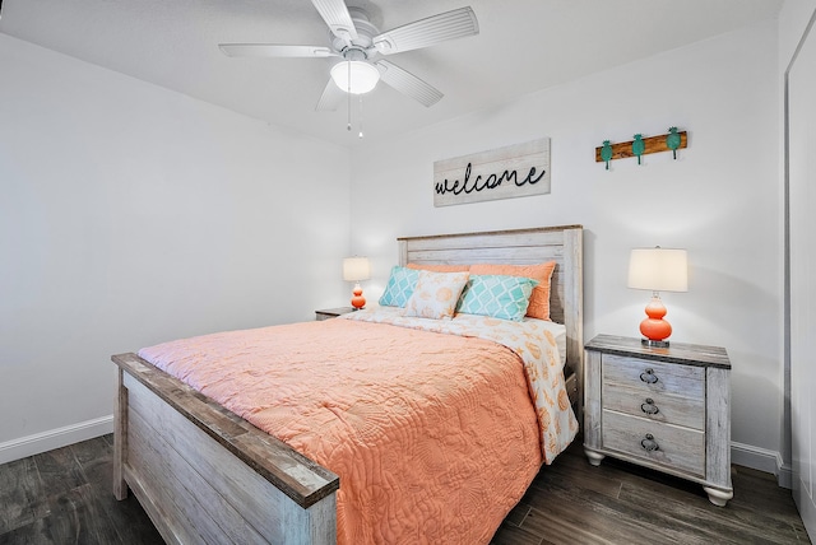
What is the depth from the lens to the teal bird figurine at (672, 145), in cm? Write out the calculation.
Edge pixels: (674, 126), (674, 159)
Real size across the line of sight: about 20.3 cm
Size in the image = 159 - 126 = 33 px
Focal length: about 370 px
Distance = focal length * real size / size in the image = 370 * 20.3 / 33 = 227.6 cm
